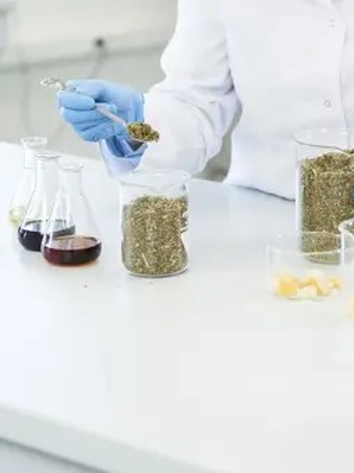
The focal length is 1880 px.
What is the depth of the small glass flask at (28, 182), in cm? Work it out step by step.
Opposite edges: (42, 136), (13, 226)
Actual size ≈ 10.6 cm
Apparent size = √((42 - 13)² + (226 - 136)²) = 95 px
Distance from the camera = focal length × actual size / apparent size = 1880 × 10.6 / 95 = 209.8 cm
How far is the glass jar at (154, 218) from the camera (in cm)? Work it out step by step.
Opposite edges: (151, 171), (151, 278)
Actual size ≈ 11.2 cm
Apparent size = 278 - 171 = 107 px
Distance from the camera = focal length × actual size / apparent size = 1880 × 11.2 / 107 = 196.8 cm
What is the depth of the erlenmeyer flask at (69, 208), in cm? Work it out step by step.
Opposite edges: (71, 163), (71, 266)
Actual size ≈ 10.9 cm
Apparent size = 266 - 163 = 103 px
Distance from the camera = focal length × actual size / apparent size = 1880 × 10.9 / 103 = 199.0 cm
